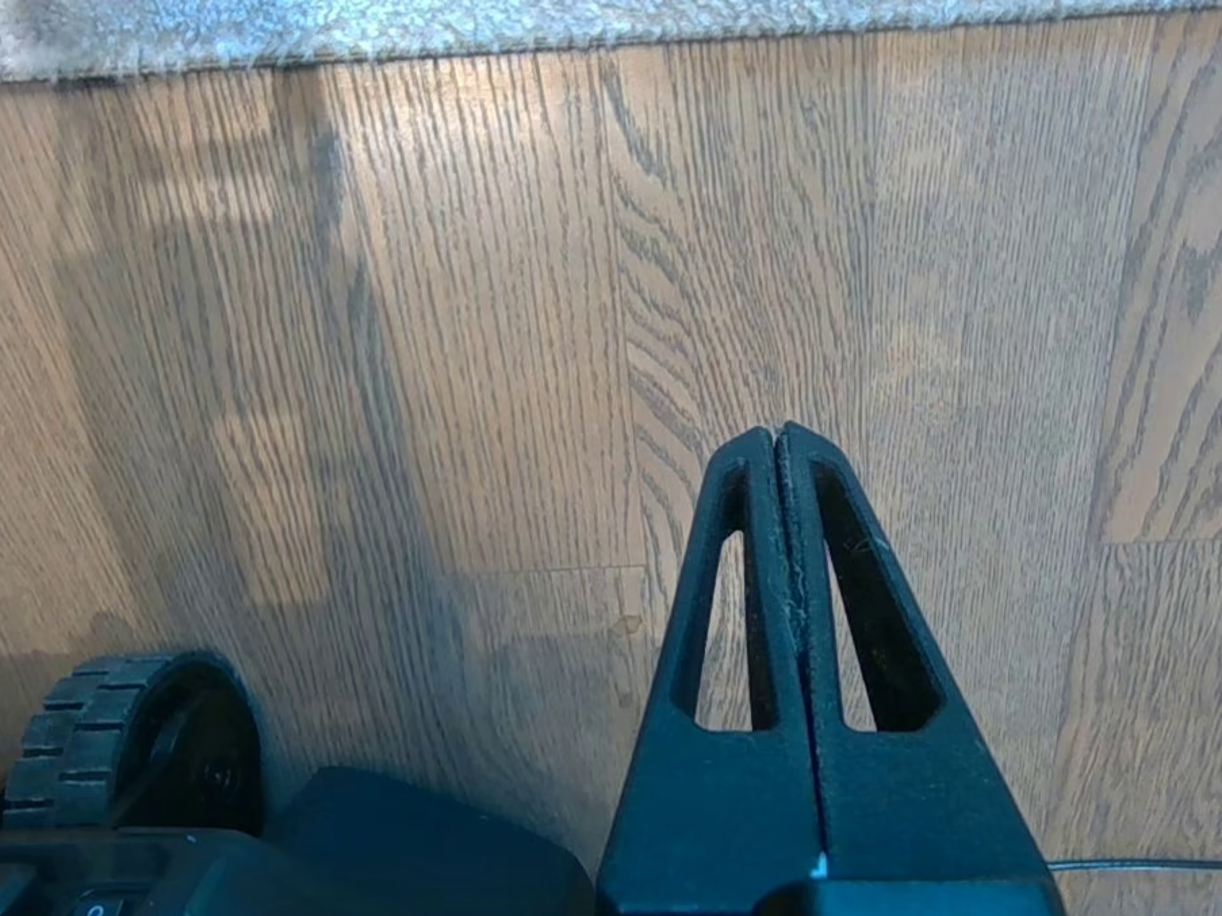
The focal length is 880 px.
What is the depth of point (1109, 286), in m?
0.426
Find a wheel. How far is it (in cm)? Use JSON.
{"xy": [140, 755], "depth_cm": 43.6}
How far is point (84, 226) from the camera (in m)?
0.423
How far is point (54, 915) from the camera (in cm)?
33.6
